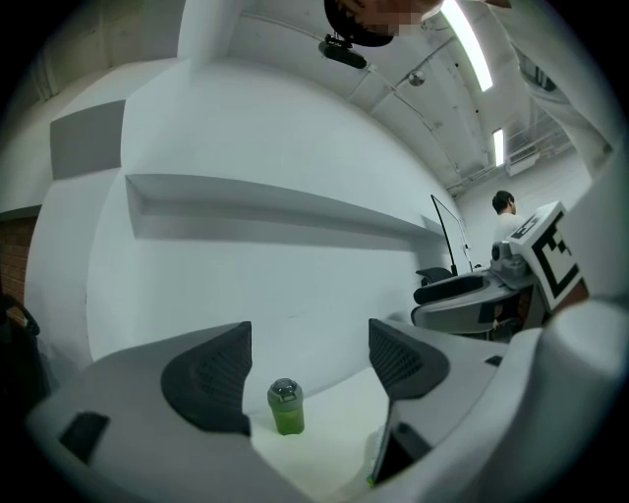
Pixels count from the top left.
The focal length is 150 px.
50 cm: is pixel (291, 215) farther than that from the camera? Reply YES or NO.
YES
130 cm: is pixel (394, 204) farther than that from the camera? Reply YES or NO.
NO
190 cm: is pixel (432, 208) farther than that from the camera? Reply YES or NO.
NO
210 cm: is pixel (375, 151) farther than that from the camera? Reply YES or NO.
NO
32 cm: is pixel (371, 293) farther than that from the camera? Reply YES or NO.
YES
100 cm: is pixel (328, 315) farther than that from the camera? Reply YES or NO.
NO
